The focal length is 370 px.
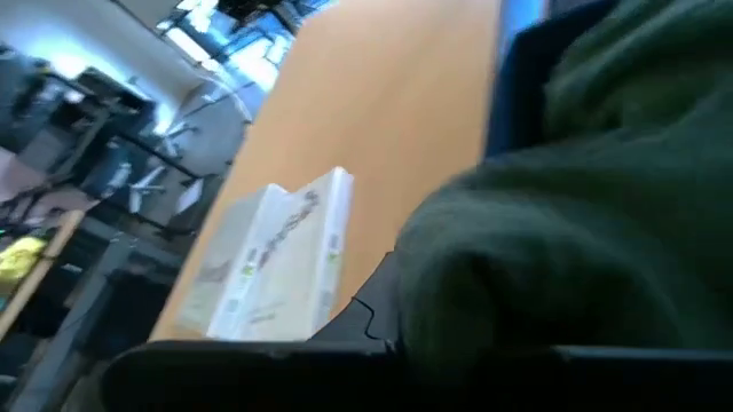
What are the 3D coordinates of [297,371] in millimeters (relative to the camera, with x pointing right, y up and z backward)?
(-7, -16, -36)

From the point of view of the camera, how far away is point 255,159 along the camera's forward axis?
1.00 meters

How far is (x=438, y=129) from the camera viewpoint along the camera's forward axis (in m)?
0.65

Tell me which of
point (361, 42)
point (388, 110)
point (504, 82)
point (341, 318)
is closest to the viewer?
point (341, 318)

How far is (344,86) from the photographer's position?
36.78 inches

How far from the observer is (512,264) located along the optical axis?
0.07 m

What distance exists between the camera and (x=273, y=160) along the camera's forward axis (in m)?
0.94

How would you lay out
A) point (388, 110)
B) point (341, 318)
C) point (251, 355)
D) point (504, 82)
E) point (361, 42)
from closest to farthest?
point (251, 355), point (341, 318), point (504, 82), point (388, 110), point (361, 42)

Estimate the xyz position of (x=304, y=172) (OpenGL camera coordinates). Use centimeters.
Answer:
(-14.6, 8.1, -82.6)

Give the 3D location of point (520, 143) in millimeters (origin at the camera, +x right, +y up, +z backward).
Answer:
(97, 42, -237)

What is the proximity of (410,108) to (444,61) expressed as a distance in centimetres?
12.4

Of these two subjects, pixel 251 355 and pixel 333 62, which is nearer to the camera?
pixel 251 355

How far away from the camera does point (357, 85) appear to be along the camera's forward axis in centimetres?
89.1

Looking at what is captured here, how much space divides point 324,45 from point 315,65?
97 millimetres

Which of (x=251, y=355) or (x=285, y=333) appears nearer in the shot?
(x=251, y=355)

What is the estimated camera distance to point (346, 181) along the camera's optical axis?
704 mm

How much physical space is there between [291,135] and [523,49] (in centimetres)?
76.9

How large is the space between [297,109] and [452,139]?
0.55 metres

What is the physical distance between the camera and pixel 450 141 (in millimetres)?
616

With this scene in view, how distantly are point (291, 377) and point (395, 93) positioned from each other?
793 mm

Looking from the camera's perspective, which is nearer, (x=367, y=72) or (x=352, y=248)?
(x=352, y=248)

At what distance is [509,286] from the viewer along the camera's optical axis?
0.07m
